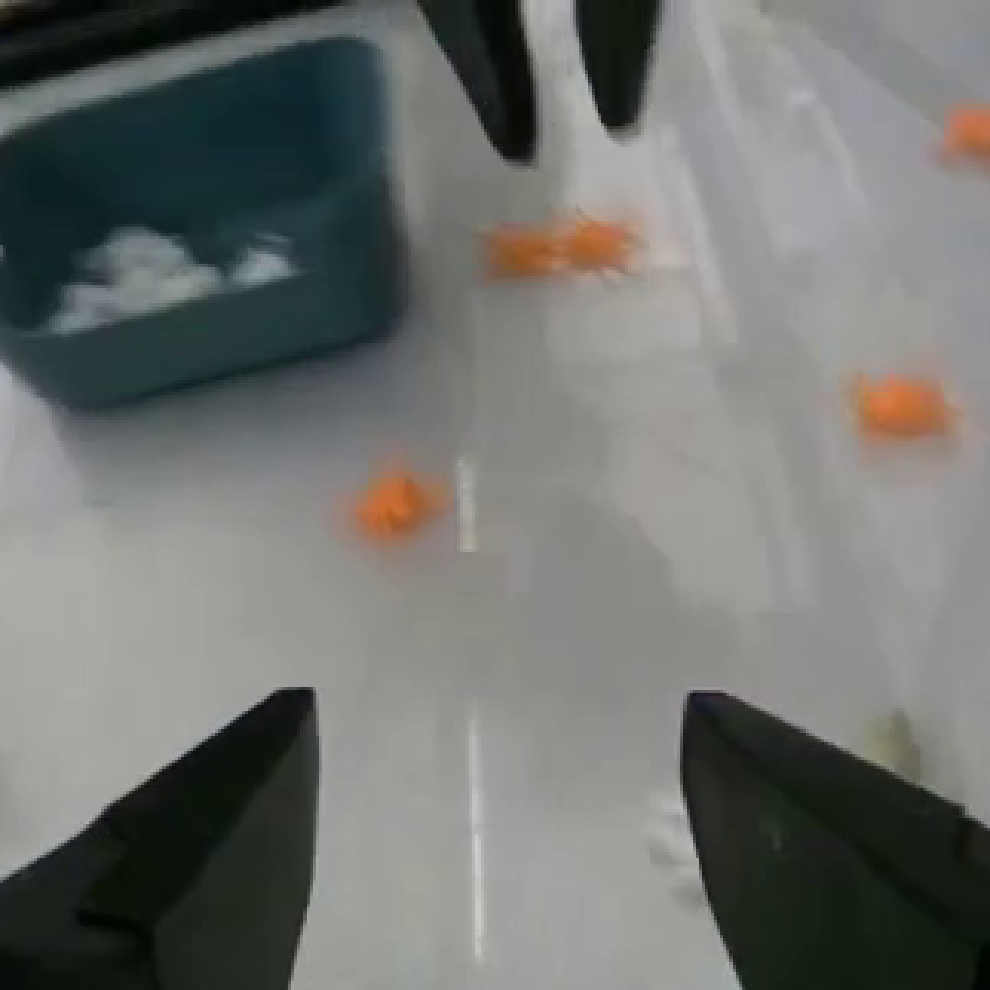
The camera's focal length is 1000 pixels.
[request] In a sideways sweep starting at the far right edge of the camera view, does the gripper line up with the orange spider at pixel (988, 127) before or after its current spot?
[reply] Before.
[request] If you stood in front of the camera looking at it, would the orange spider at pixel (988, 127) be on your left?
[reply] Yes.
